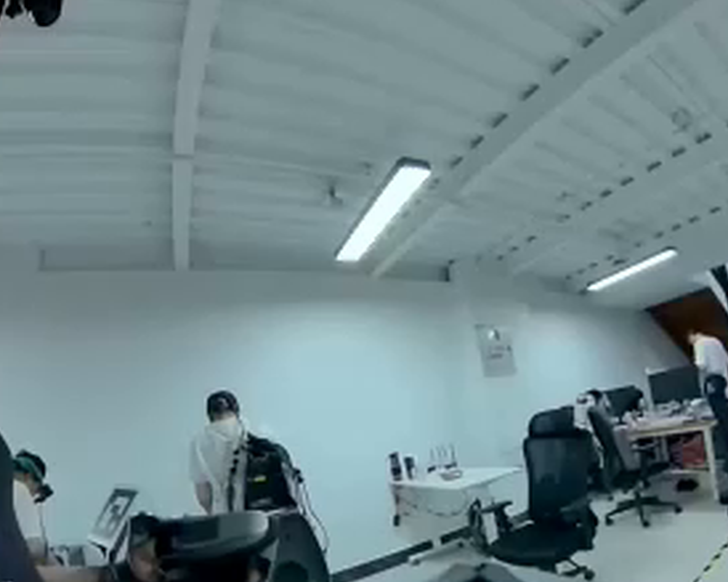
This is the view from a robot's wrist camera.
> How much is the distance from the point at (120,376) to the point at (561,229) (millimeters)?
3906 mm
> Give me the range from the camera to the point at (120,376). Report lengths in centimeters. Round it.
285 cm
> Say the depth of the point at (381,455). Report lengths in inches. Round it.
128 in
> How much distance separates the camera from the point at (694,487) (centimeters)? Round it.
263 cm
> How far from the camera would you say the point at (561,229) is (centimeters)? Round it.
355 cm
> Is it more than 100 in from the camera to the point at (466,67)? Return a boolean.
false
